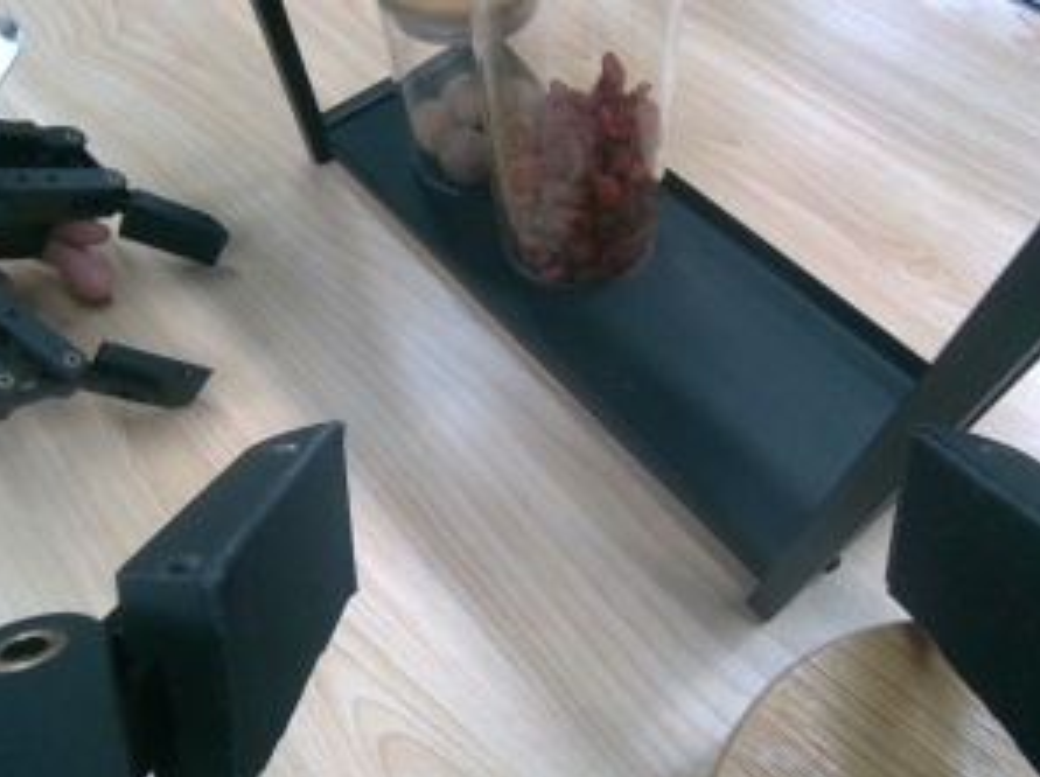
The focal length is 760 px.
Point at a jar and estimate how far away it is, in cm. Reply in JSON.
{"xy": [572, 68], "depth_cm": 21.9}
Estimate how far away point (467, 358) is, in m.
0.310
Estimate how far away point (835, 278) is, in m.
0.322
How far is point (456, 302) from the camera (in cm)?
32.4
